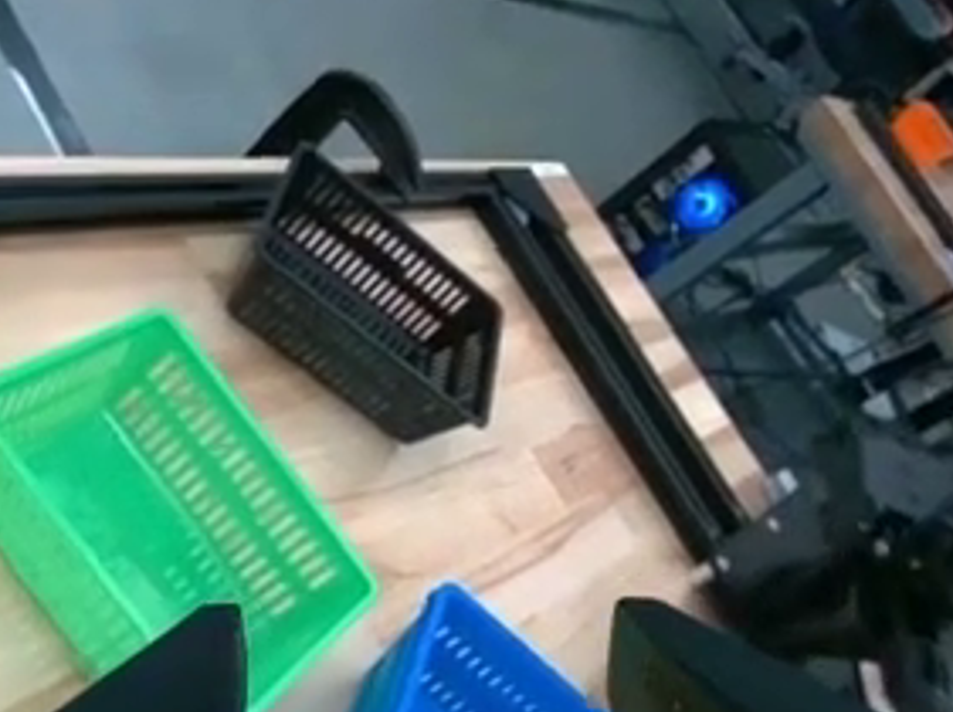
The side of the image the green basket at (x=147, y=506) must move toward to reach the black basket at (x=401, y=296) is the right.
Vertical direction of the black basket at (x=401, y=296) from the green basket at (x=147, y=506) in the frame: up
